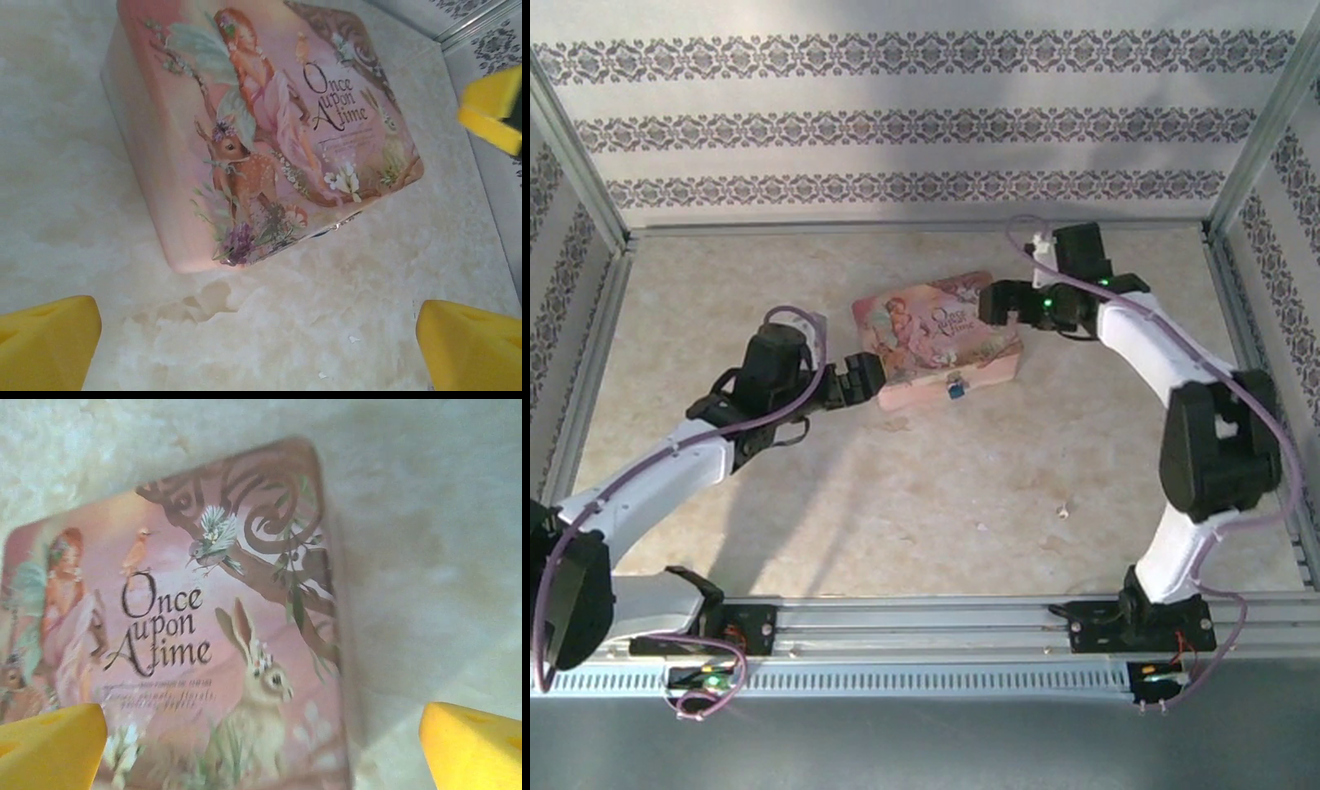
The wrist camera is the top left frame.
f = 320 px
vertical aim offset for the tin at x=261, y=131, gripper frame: up: 2.1 cm
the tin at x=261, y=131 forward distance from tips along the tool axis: 13.4 cm
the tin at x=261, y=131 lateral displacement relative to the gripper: right: 0.2 cm
